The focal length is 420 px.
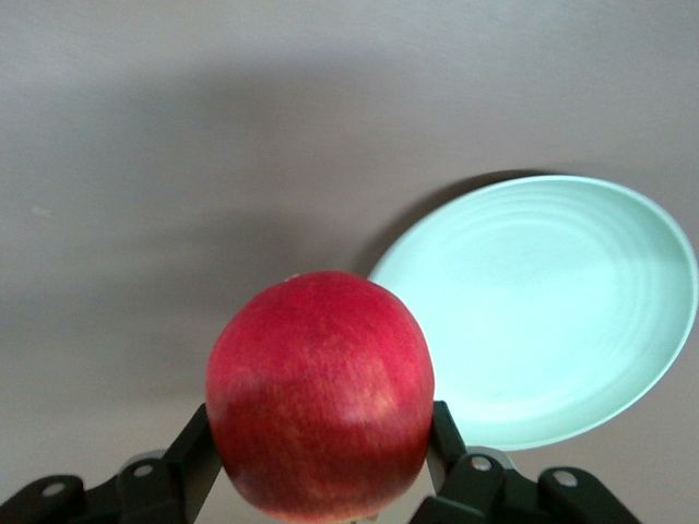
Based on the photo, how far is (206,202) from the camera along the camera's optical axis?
26.7 cm

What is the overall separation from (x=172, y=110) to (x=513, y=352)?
281 mm

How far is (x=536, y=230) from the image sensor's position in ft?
0.89

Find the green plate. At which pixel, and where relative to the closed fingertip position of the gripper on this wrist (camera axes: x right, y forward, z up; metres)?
[545, 307], offset (0.147, 0.132, 0.029)

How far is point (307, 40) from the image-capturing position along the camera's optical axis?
0.739 ft

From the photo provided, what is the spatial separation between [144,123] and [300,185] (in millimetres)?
97

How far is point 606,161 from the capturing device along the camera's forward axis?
0.829 ft

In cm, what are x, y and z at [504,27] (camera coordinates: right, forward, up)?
(8.0, 22.1, 12.5)

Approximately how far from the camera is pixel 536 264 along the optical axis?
281 millimetres

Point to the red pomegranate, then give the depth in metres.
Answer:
(320,393), 0.111 metres

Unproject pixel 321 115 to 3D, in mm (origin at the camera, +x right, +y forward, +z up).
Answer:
(-18, 243, 85)

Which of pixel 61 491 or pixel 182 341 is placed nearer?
pixel 61 491

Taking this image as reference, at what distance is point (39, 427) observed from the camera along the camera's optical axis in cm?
35.9

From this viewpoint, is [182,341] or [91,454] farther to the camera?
[91,454]

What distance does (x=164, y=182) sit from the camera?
0.26 m

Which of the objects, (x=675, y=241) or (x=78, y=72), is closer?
(x=78, y=72)

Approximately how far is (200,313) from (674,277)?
0.32 m

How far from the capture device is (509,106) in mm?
239

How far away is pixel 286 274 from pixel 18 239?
0.18 meters
